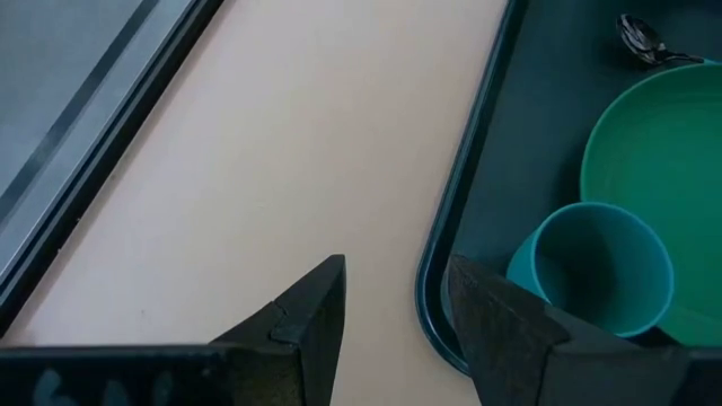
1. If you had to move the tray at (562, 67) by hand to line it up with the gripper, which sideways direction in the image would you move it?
left
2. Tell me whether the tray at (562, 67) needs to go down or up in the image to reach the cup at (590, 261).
down
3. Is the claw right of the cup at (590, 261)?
No
